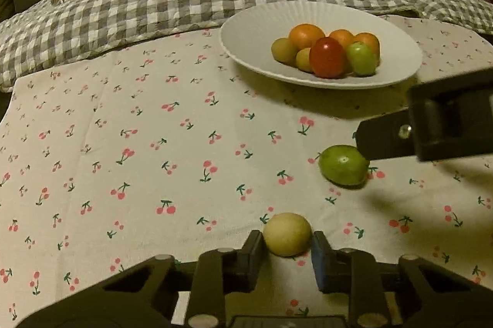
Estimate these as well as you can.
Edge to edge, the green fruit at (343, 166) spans 34 mm.
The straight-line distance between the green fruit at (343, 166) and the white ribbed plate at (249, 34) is 198 mm.
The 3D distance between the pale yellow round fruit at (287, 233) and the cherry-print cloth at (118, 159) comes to 156 mm.
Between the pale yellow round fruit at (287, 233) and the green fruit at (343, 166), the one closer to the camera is the pale yellow round fruit.
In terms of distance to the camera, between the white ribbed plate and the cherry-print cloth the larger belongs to the white ribbed plate.
